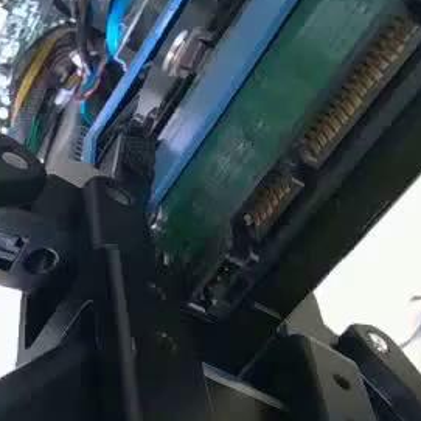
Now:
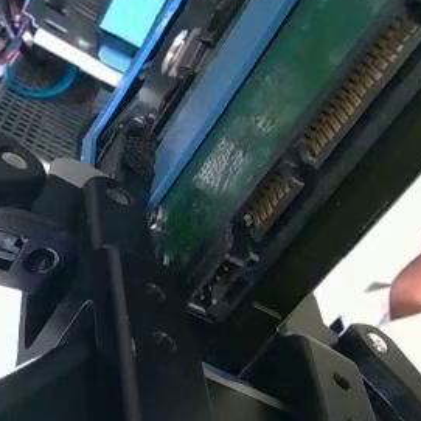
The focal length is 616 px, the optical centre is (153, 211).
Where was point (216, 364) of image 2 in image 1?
on the gripper
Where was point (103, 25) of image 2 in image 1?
hidden
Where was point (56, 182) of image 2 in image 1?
on the gripper
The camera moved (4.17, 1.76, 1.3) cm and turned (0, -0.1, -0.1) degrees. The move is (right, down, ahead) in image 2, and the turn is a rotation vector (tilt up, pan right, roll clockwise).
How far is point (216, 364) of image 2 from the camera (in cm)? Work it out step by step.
Same point in image 1: it moves with the camera, so can't triangulate
Depth by eye ≈ 11.2 cm
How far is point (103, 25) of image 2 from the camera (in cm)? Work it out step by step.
Same point in image 1: hidden, so can't triangulate
Depth by eye ≈ 27.9 cm
